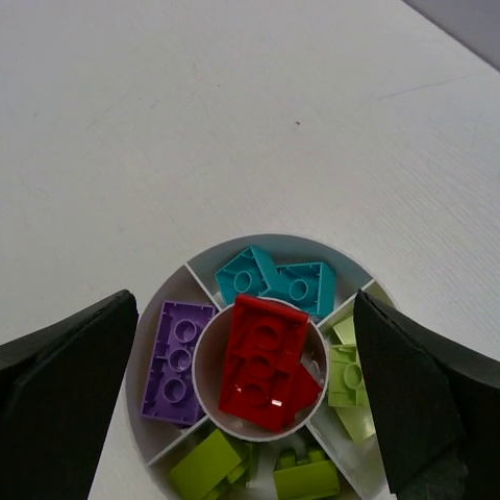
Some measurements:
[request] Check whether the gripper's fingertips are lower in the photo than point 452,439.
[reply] No.
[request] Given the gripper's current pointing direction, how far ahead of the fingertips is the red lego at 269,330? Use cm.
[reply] Approximately 0.7 cm.
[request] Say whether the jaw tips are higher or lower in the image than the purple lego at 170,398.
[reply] The jaw tips are higher in the image.
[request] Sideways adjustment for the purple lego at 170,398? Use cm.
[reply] 4.3 cm to the left or so.
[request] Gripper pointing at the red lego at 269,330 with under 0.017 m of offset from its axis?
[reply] no
